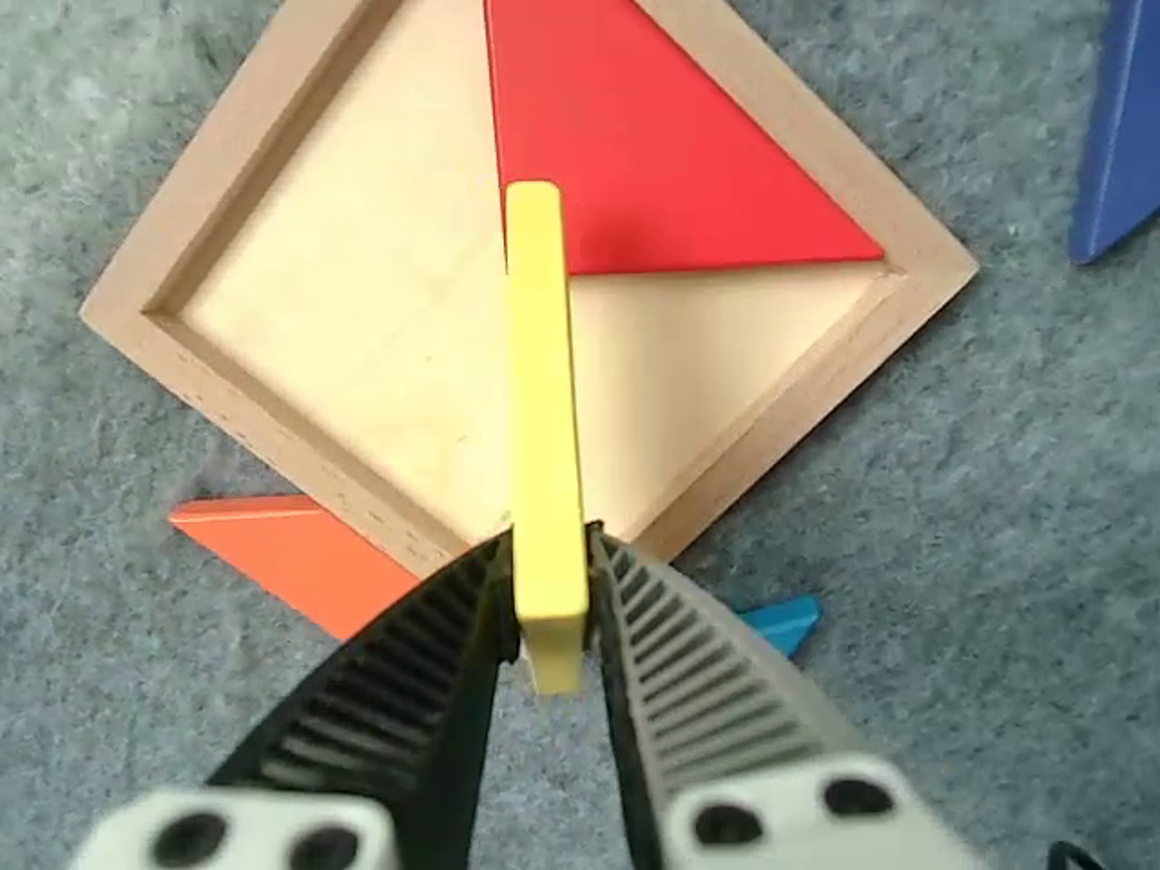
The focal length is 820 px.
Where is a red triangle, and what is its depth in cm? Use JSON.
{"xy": [671, 180], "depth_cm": 14.2}
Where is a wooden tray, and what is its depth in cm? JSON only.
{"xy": [309, 280], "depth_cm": 15.9}
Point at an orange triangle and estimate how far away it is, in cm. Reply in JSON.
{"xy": [283, 542], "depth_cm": 17.1}
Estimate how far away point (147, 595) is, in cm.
18.8
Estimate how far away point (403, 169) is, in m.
0.151
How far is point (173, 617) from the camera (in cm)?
19.0
